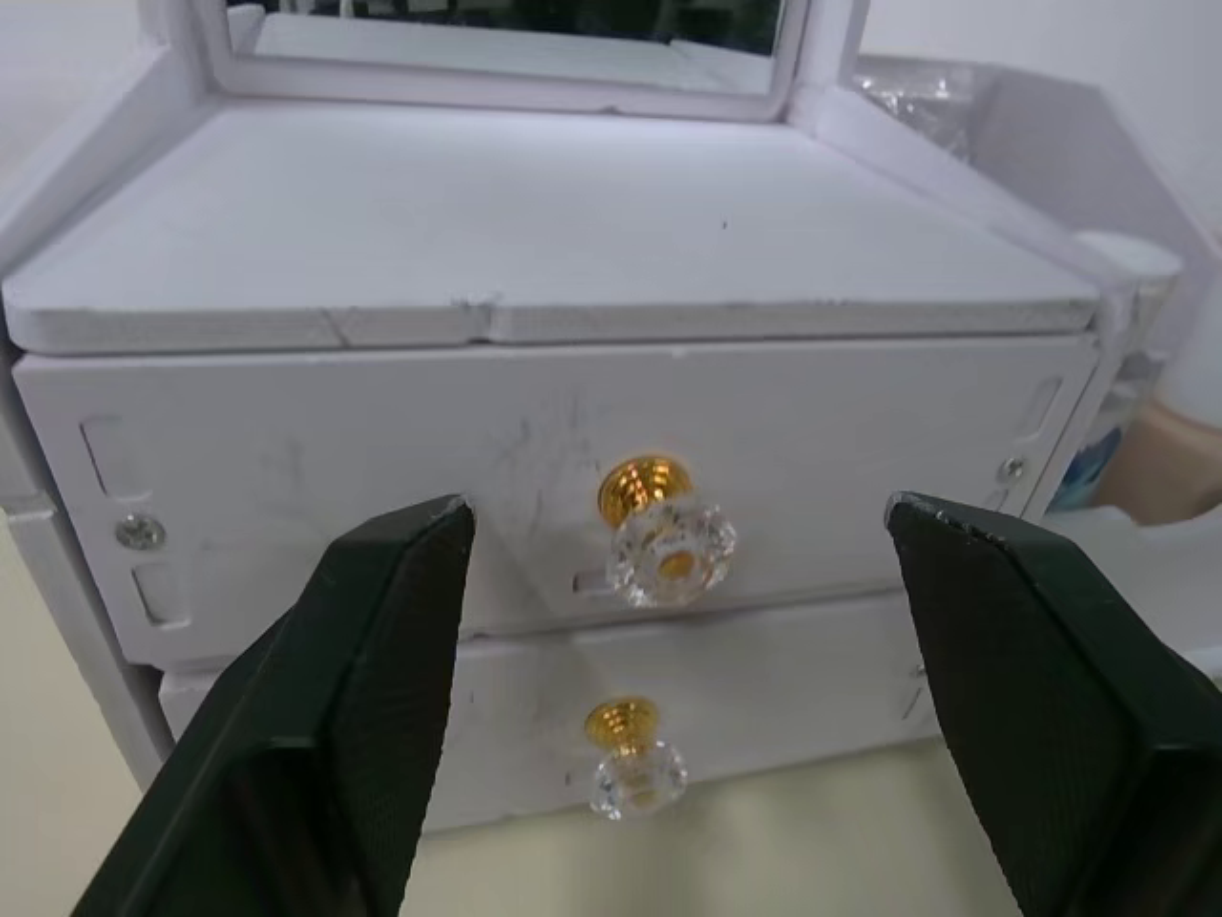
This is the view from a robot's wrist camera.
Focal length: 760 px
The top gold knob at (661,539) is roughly 0.9 in across.
